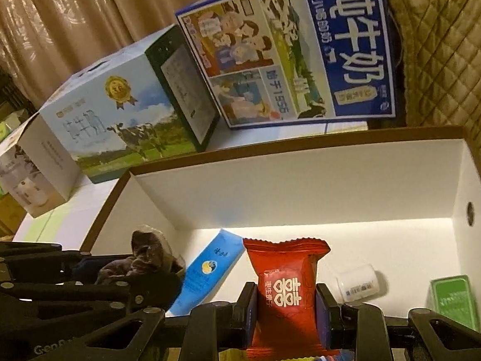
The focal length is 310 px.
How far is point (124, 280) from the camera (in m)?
0.158
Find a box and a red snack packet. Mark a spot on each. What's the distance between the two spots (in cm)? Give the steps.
Box: at (296, 47), depth ~ 36.5 cm
Red snack packet: at (286, 332), depth ~ 12.6 cm
Difference in the image plane ~ 27.1 cm
Depth difference = 36.5 - 12.6 = 23.9 cm
Total distance = sqrt(difference in the image plane**2 + depth difference**2) = sqrt(27.1**2 + 23.9**2) = 36.1 cm
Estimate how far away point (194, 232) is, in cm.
38.4
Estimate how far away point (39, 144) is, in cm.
47.8
